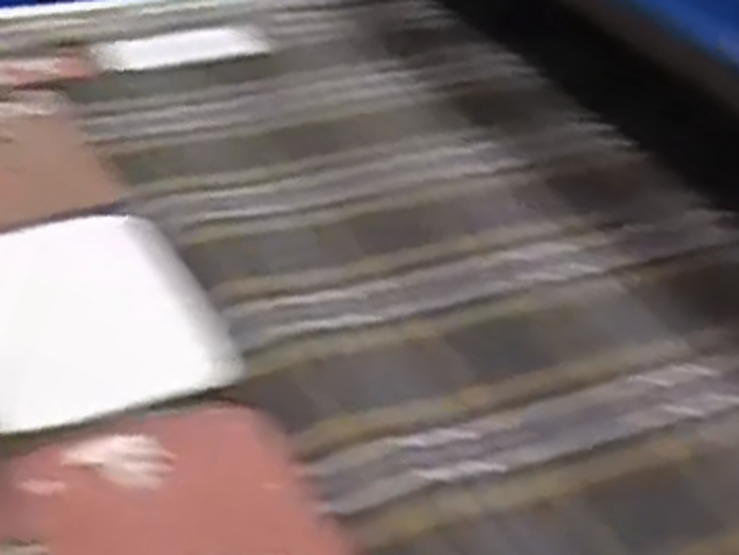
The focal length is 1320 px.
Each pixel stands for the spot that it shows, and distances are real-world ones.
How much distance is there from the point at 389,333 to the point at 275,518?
6.18 inches

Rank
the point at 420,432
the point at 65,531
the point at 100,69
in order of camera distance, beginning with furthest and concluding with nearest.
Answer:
the point at 100,69
the point at 420,432
the point at 65,531

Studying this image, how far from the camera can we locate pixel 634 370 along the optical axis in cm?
70.9

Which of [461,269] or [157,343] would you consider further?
[461,269]

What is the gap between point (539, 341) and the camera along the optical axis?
724 millimetres

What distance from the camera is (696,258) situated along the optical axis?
31.61 inches

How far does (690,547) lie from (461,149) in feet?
1.22

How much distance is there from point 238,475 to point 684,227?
1.181 ft

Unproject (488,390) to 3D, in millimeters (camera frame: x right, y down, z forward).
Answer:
(60, 58, 685)

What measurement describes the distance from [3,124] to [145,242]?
0.21 meters

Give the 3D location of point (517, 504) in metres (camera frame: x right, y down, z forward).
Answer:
(0.066, 0.102, 0.609)

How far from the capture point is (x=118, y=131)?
3.011 ft

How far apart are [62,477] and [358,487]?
13.8 centimetres

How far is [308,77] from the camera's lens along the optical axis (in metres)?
0.99

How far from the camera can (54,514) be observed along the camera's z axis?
1.970ft

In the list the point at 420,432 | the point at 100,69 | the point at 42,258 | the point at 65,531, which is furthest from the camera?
the point at 100,69

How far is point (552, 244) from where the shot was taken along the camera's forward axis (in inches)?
31.96

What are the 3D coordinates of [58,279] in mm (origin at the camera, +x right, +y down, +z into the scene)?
(-175, 1, 738)

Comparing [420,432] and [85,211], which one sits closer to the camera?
[420,432]

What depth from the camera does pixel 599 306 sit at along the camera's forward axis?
754mm

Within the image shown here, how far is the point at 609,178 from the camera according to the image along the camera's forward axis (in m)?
0.88

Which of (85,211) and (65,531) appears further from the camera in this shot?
(85,211)

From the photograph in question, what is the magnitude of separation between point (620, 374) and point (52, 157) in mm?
410
